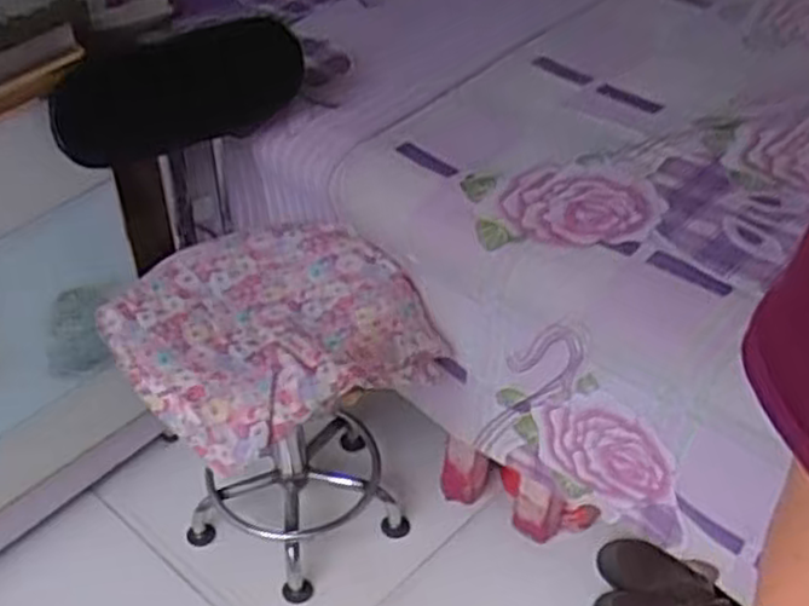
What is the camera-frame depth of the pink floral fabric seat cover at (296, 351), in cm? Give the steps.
Edges: (138, 397), (400, 265)
True span parallel to the image plane ≈ 38.0 cm
Span in the image = √((400 - 138)² + (397 - 265)²) = 293 px
Focal length ≈ 890 px
Distance = focal length × true span / span in the image = 890 × 38.0 / 293 = 115.4 cm
